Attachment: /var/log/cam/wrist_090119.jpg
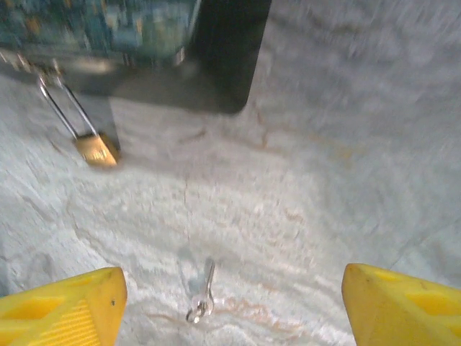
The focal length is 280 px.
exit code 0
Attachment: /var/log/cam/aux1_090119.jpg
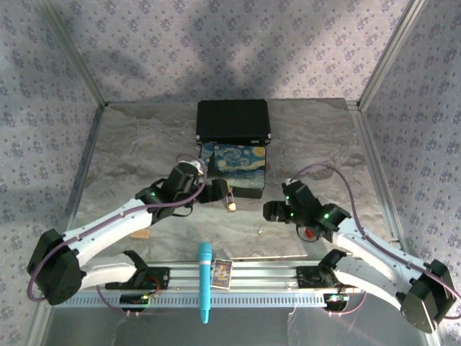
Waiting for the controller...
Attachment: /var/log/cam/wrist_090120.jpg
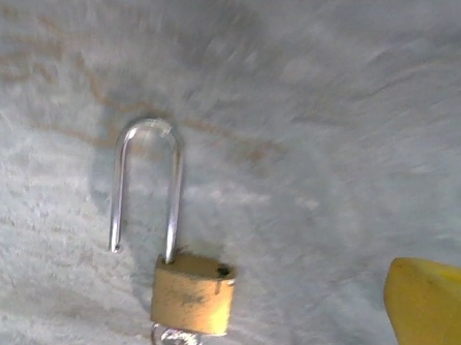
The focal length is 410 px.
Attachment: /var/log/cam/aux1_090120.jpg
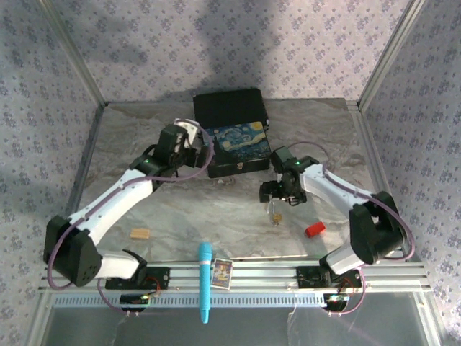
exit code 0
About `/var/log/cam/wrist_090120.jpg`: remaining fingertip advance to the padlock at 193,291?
3.8 centimetres more.
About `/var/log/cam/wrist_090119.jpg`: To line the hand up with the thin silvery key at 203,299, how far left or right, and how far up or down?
Go 2.0 centimetres left and 8.6 centimetres down.
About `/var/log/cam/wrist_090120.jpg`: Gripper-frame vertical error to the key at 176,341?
I'd say 8.3 centimetres down.
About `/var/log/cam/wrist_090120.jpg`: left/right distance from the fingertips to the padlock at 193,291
0.2 centimetres right or so.
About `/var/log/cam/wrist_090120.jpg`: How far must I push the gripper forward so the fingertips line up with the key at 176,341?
Something like 4.6 centimetres.
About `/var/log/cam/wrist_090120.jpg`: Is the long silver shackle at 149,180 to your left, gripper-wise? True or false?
True
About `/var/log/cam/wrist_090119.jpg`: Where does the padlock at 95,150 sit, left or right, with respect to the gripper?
Going by the photo, left.
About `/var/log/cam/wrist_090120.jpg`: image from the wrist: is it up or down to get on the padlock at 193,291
Head down to aim at the padlock at 193,291.
